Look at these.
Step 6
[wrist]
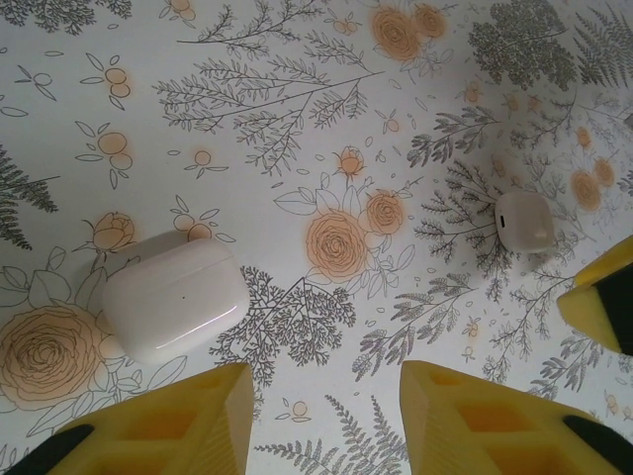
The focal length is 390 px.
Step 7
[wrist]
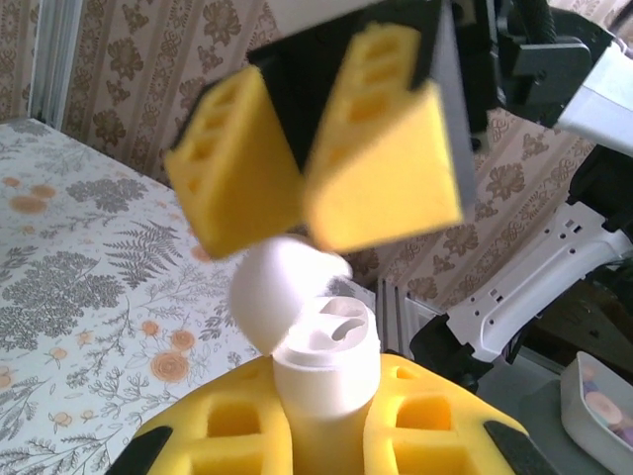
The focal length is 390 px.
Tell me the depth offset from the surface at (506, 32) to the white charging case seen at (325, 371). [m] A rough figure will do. About -0.13 m
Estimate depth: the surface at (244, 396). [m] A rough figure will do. About 0.07 m
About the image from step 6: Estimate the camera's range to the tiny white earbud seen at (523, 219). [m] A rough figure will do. About 0.27 m
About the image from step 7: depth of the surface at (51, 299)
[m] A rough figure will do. About 0.41 m
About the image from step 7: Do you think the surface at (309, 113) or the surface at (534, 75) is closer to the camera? The surface at (309, 113)
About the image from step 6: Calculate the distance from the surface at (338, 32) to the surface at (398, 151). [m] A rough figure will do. About 0.09 m
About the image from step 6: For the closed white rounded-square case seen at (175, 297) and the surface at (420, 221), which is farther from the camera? The surface at (420, 221)
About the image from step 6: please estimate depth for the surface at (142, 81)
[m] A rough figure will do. About 0.20 m
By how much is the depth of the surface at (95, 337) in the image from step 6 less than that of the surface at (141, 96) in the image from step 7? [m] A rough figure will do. 0.54 m
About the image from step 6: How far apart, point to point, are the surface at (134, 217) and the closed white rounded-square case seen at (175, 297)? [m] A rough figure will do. About 0.05 m
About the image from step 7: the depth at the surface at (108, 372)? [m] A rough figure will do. About 0.38 m
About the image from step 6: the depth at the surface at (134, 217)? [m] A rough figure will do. About 0.18 m
